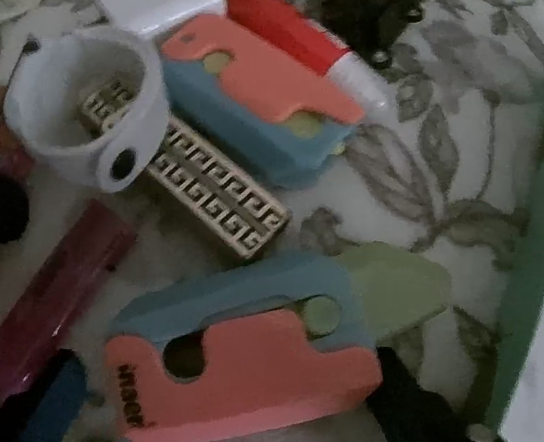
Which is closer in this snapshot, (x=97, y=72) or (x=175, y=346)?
(x=175, y=346)

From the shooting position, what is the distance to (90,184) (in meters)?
0.11

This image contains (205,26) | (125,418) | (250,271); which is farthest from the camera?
(205,26)

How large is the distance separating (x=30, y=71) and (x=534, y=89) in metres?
0.22

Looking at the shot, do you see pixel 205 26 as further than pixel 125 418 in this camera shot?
Yes

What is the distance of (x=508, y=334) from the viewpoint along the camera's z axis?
0.11m

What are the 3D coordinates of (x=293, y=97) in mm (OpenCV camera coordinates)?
(7, -39, 123)

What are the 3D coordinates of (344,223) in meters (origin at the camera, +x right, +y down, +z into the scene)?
(0.024, 0.001, 0.132)

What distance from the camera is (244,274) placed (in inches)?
4.19

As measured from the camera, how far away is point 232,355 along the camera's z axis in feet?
0.31

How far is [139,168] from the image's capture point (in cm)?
11.1

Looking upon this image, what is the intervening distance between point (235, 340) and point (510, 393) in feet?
0.26

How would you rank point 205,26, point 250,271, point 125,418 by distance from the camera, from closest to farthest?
point 125,418
point 250,271
point 205,26

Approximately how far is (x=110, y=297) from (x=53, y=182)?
49 millimetres

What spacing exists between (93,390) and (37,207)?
68 mm

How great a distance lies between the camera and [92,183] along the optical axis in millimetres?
106

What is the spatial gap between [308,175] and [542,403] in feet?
0.41

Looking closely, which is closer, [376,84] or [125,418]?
[125,418]

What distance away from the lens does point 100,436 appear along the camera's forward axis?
0.329ft

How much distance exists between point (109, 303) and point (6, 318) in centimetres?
3.6

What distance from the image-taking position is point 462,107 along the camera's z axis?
6.12 inches

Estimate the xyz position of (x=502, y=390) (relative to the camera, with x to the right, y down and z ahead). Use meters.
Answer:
(0.068, 0.046, 0.092)

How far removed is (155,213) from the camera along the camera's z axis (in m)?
0.13
